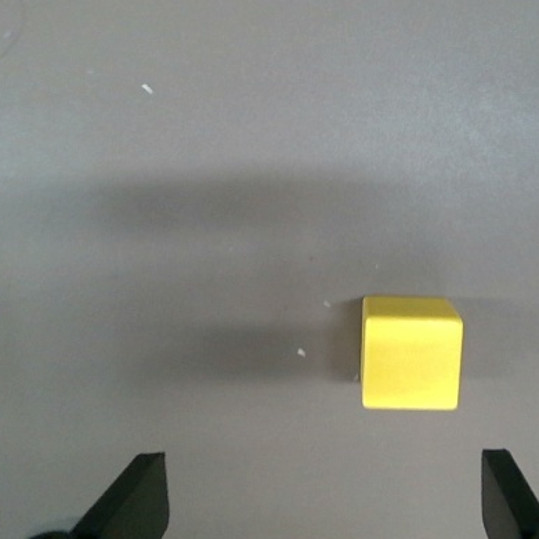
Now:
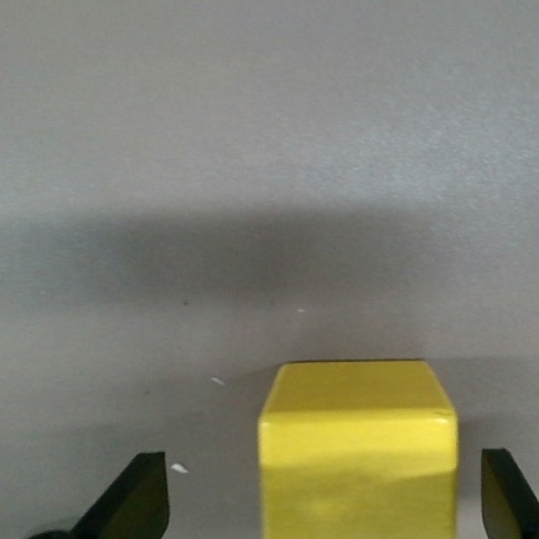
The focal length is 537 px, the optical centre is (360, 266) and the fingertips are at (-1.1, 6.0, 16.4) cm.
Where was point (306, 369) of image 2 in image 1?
[379, 299]
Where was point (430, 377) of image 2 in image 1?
[449, 306]
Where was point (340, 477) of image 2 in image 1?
[404, 349]
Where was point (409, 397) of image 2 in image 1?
[439, 313]
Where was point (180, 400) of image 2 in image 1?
[305, 314]
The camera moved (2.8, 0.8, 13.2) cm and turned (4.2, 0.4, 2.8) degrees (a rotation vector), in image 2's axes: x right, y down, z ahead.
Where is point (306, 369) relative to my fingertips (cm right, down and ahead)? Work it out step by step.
Same point in image 1: (379, 299)
Lens distortion: small
With the camera's turn undone = (379, 299) rotated by (-4.2, -0.4, -2.8) degrees = (378, 338)
Disparity in x = 378 - 306 = 72 px
Pixels from centre = 378 - 360 = 18 px
Depth = (focal length * move right - pixels from centre * move ahead) / disparity = (537 * 2.8 - 18 * 13.2) / 72 = (1503.6 - 237.6) / 72 = 1266 / 72 = 17.6 cm
Right of the camera = (x - centre x) * depth / focal length = (306 - 360) * 17.6 / 537 = -1.8 cm
Down from the camera = (y - centre y) * depth / focal length = (369 - 266) * 17.6 / 537 = 3.4 cm
Offset = (right, down, depth) - fingertips = (-1.8, 3.4, 17.6) - (-1.1, 6.0, 16.4) = (-0.7, -2.6, 1.2) cm
Between the fingers? no
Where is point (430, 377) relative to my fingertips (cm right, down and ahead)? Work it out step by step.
Same point in image 1: (449, 306)
Lens distortion: small
With the camera's turn undone = (449, 306) rotated by (-4.2, -0.4, -2.8) degrees = (449, 341)
Disparity in y = 341 - 377 = -36 px
Pixels from centre = 341 - 266 = 75 px
Depth = (focal length * move down - pixels from centre * move ahead) / disparity = (537 * 0.8 - 75 * 13.2) / (-36) = (429.6 - 990) / (-36) = -560.4 / (-36) = 15.6 cm
Right of the camera = (x - centre x) * depth / focal length = (430 - 360) * 15.6 / 537 = 2.0 cm
Down from the camera = (y - centre y) * depth / focal length = (377 - 266) * 15.6 / 537 = 3.2 cm
Offset = (right, down, depth) - fingertips = (2.0, 3.2, 15.6) - (-1.1, 6.0, 16.4) = (3.1, -2.8, -0.8) cm
Between the fingers? no
